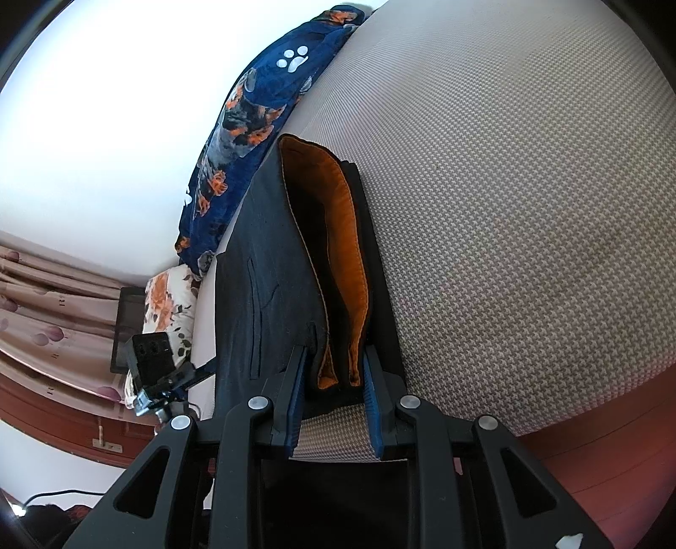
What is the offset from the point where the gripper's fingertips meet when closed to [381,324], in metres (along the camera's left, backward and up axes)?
(-0.022, -0.004, 0.017)

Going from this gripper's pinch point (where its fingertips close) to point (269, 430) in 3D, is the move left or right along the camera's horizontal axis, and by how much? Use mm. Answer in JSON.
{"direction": "left", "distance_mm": 21}

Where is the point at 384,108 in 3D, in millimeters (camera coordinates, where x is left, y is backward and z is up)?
(-43, -191, 160)

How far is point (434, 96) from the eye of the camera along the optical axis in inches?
5.64

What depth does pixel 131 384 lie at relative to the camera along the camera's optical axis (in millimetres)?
711

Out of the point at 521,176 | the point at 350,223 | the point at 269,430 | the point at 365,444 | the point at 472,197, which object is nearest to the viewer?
the point at 269,430

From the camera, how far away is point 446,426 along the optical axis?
63 mm

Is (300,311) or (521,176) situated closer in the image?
(521,176)

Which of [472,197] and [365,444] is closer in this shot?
[472,197]

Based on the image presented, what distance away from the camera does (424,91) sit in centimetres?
15.3

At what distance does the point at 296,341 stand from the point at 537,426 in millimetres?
124

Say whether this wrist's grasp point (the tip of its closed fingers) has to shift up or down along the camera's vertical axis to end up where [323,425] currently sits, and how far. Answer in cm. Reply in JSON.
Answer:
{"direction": "down", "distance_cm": 6.4}

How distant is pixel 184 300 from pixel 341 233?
0.975m

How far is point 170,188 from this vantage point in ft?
2.420

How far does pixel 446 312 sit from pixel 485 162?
8.0cm

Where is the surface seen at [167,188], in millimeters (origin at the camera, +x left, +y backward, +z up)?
(597, -731, 349)

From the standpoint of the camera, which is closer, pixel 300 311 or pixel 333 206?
pixel 300 311

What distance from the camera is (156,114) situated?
0.494 meters

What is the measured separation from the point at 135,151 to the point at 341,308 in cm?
90.7

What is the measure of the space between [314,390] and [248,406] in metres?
0.042

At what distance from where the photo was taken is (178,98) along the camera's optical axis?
0.477 meters

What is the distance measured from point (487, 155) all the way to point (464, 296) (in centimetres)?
7.6

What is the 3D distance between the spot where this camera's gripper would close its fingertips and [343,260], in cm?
5.9

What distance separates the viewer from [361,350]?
0.387ft

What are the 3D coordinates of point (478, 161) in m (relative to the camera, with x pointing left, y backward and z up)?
(-0.075, -0.110, 0.066)

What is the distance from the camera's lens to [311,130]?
326 millimetres

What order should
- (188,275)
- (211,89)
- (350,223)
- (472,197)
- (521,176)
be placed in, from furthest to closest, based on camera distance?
(188,275), (211,89), (350,223), (472,197), (521,176)
